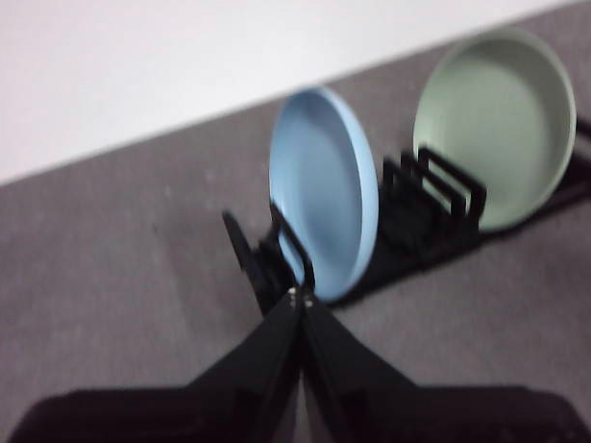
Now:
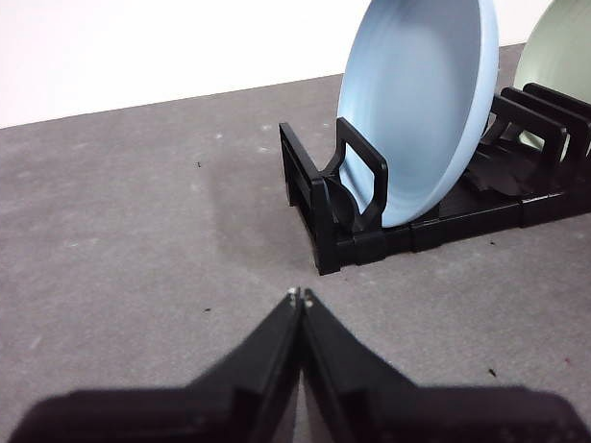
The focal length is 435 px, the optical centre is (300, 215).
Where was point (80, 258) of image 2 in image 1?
[70, 349]
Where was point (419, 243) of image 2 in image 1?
[345, 302]
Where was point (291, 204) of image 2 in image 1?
[242, 269]
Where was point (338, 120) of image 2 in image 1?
[271, 203]
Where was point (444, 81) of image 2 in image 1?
[346, 181]
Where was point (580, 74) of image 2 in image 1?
[463, 128]
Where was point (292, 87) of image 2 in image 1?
[229, 122]
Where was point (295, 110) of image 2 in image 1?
[234, 151]
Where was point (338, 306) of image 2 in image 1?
hidden
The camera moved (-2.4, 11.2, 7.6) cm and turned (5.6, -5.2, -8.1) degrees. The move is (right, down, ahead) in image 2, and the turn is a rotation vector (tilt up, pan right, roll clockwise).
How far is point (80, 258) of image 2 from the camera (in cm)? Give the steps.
In image 1: (70, 349)
Lens distortion: small
With the camera's turn undone = (70, 349) rotated by (-5.6, 5.2, 8.1) degrees = (93, 359)
Shift in y = 359 - 258 = 101 px
Pixels from centre = 359 - 215 = 144 px
Depth = (focal length * move down - pixels from centre * move ahead) / shift = (435 * 11.2 - 144 * 7.6) / 101 = (4872 - 1094.4) / 101 = 3777.6 / 101 = 37.4 cm
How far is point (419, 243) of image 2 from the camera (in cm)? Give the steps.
In image 1: (345, 302)
Lens distortion: small
With the camera's turn undone = (345, 302) rotated by (-5.6, 5.2, 8.1) degrees = (371, 357)
Shift in y = 357 - 243 = 114 px
Pixels from centre = 357 - 215 = 142 px
Depth = (focal length * move down - pixels from centre * move ahead) / shift = (435 * 11.2 - 142 * 7.6) / 114 = (4872 - 1079.2) / 114 = 3792.8 / 114 = 33.3 cm
